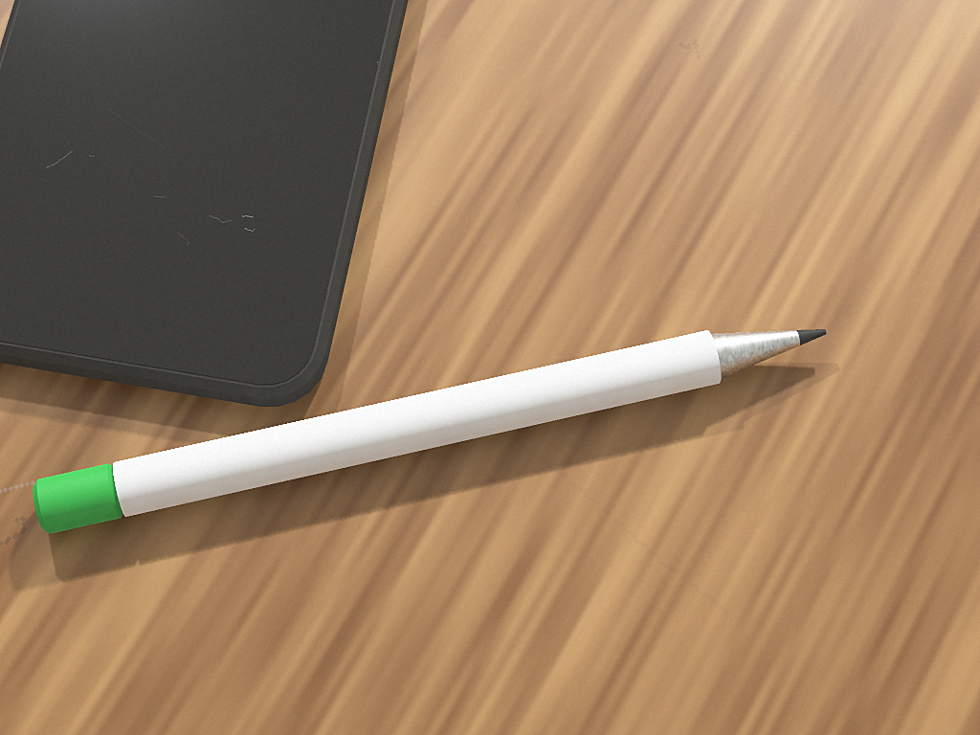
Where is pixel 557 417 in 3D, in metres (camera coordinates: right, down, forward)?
(0.012, 0.009, 0.346)

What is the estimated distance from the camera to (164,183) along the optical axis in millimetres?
360

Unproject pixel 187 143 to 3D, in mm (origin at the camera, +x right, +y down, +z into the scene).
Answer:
(-58, -43, 363)

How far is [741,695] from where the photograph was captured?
33.3cm

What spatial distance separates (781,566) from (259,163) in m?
0.124

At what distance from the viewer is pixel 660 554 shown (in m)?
0.343

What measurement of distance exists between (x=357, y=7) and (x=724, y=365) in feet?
0.335

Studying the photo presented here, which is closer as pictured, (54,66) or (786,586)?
(786,586)

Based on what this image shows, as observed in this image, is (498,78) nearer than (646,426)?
No

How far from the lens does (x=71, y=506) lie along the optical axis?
1.103 feet

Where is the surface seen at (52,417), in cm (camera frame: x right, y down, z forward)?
(-8.1, 0.9, 35.2)

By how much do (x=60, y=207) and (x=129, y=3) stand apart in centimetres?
4.5

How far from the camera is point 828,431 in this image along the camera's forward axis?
351 millimetres

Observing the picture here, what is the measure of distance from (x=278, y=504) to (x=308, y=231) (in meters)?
0.052

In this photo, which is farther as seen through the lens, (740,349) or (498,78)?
(498,78)

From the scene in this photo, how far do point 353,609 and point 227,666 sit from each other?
0.024 meters

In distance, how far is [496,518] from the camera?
0.345 m

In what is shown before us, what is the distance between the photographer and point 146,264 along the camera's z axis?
0.354m

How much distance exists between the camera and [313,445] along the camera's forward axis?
0.340 meters

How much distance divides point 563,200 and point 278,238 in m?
0.056

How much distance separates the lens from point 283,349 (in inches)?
13.70
